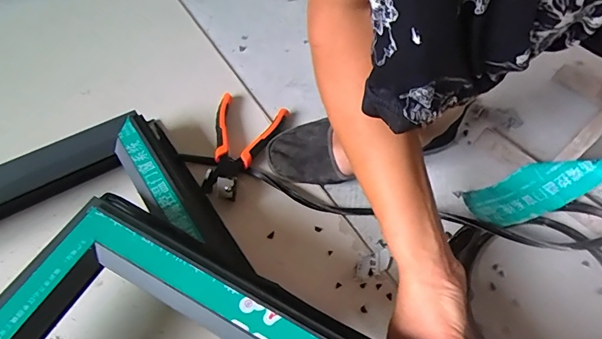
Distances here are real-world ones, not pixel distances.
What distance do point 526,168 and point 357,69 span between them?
0.34 metres

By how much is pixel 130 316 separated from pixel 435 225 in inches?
12.10

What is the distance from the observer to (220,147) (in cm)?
51.3

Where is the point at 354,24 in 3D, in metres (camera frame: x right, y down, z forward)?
(0.040, -0.110, 0.318)

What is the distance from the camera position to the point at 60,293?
0.30 m

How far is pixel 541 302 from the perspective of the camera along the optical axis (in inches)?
18.83

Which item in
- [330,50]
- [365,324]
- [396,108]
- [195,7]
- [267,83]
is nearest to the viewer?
[396,108]

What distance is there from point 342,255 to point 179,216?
0.621 ft

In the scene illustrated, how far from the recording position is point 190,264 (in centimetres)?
31.5

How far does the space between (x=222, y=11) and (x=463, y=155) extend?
0.46 m

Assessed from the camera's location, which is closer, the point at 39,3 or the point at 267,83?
the point at 267,83

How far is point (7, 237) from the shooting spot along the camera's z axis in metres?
0.45

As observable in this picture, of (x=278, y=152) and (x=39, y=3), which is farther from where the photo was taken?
(x=39, y=3)

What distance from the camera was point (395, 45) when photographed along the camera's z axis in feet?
0.76

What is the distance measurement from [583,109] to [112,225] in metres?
0.63

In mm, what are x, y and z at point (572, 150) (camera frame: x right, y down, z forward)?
(331, -23, 529)

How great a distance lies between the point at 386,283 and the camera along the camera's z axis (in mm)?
465

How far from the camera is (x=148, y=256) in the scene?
0.31m

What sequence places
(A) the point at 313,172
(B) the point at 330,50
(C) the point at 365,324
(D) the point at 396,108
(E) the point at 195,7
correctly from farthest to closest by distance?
(E) the point at 195,7 > (A) the point at 313,172 > (C) the point at 365,324 > (B) the point at 330,50 > (D) the point at 396,108

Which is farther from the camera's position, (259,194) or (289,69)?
(289,69)

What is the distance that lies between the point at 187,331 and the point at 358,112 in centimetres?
26.8

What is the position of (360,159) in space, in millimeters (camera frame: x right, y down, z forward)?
(50, -9, 351)

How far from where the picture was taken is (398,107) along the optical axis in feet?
0.95
